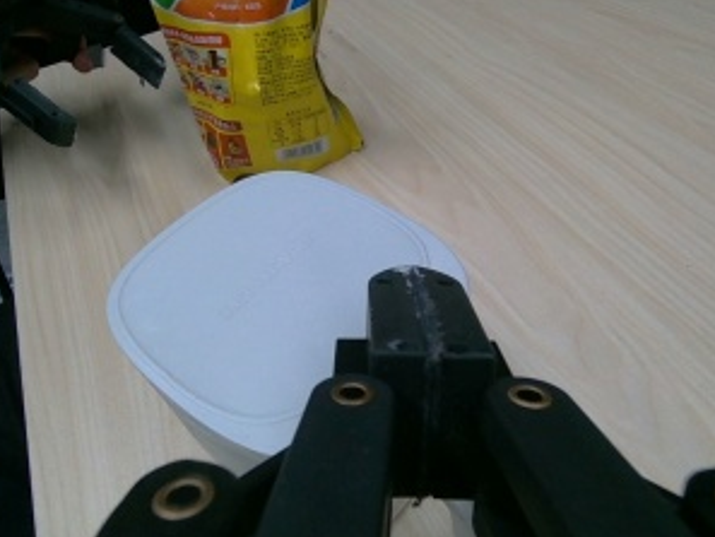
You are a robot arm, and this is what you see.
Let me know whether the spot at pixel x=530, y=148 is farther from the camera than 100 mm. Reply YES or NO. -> YES.
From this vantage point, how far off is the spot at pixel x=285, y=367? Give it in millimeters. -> Around 119 mm.
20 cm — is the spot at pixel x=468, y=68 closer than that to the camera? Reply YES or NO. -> NO.
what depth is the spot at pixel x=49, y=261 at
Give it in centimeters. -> About 31.7 cm.
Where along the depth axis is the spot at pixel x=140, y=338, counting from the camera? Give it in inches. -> Its depth is about 5.0 in.
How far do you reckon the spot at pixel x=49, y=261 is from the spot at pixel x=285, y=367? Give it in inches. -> About 10.4 in.
